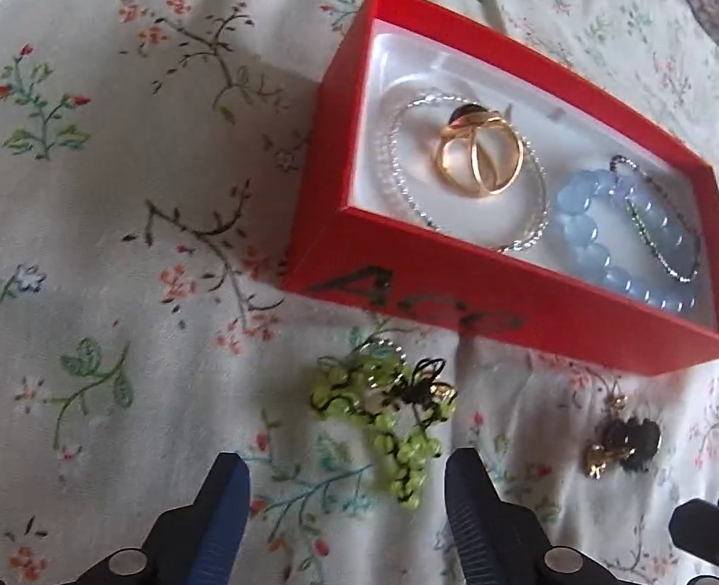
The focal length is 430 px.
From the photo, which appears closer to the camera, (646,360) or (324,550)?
(324,550)

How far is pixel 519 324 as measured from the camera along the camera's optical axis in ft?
0.553

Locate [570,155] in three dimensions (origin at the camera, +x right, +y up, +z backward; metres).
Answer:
(0.083, 0.055, -0.184)

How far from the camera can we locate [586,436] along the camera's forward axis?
187 millimetres

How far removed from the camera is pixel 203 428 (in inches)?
5.30

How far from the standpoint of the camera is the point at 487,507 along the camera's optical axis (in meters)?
0.091

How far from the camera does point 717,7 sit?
1.761 feet

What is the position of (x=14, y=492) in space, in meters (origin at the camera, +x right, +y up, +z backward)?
(-0.092, -0.052, -0.105)

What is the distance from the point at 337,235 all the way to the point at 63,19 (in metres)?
0.143

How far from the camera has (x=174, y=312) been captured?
13.9 centimetres

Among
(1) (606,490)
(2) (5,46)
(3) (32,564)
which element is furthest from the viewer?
(1) (606,490)

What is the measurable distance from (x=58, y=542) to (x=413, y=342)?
0.129 metres

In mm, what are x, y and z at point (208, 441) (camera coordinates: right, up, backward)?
(-43, -42, -134)

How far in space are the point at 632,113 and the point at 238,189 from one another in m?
0.160

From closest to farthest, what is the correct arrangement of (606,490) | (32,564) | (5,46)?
(32,564) → (5,46) → (606,490)

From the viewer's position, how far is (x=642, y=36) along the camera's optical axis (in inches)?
14.35

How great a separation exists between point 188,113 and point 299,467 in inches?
4.77

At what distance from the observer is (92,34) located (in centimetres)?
15.3

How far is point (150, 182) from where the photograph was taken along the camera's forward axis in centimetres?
14.6

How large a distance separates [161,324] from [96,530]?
0.061m

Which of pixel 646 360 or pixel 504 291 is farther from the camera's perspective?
pixel 646 360

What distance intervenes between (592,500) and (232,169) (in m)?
0.185

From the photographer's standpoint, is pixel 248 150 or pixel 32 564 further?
pixel 248 150
